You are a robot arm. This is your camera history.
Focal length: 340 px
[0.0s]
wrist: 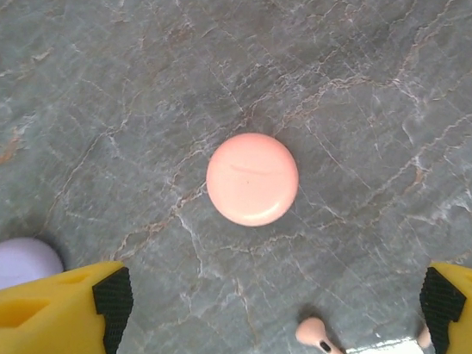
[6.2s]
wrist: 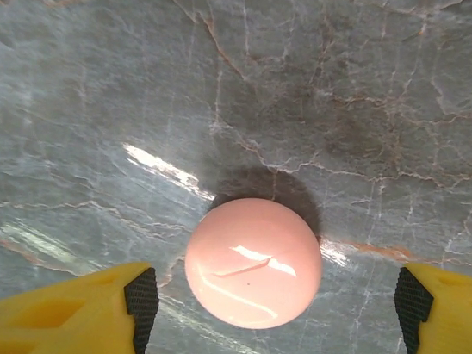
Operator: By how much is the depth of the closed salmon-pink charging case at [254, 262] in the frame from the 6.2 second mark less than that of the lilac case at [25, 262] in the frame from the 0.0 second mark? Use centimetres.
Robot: 7.8 cm
